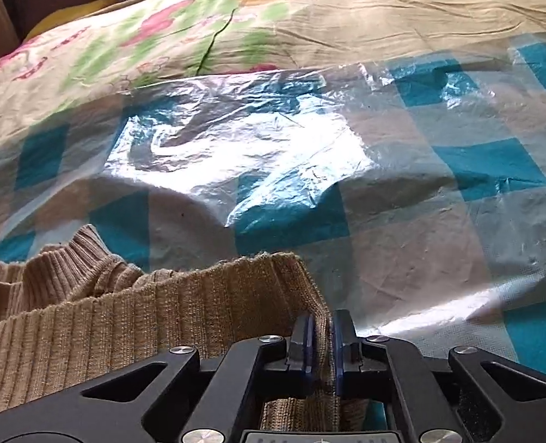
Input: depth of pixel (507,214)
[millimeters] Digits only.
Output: 154
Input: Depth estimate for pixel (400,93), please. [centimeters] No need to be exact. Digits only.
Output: 27
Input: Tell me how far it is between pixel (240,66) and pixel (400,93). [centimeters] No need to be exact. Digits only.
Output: 14
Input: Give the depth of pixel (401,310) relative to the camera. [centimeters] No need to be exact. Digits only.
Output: 15
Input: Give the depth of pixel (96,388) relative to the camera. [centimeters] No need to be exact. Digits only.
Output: 7
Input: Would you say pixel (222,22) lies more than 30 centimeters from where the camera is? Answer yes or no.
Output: Yes.
